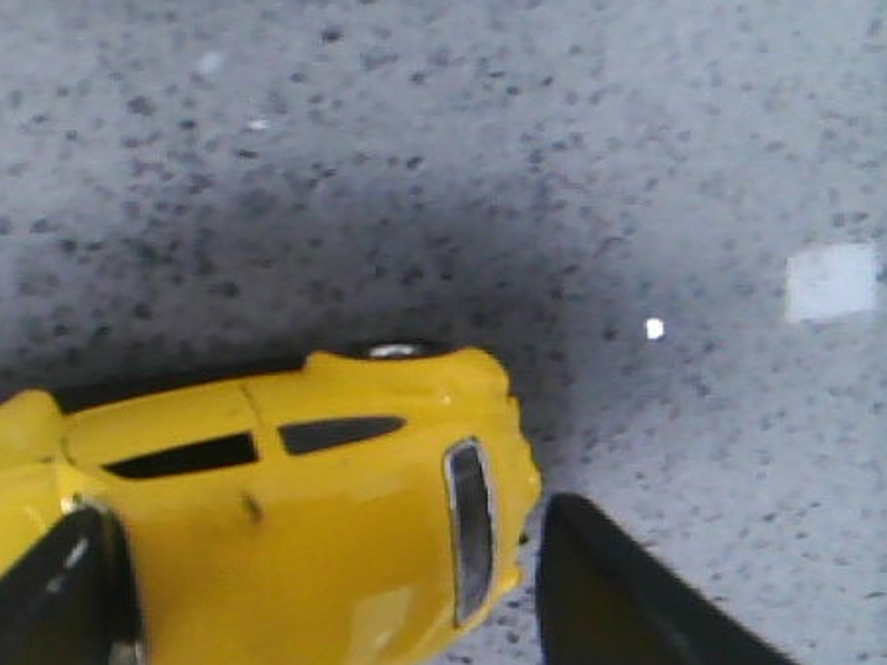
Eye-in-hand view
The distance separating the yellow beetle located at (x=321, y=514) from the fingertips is 0.9cm.
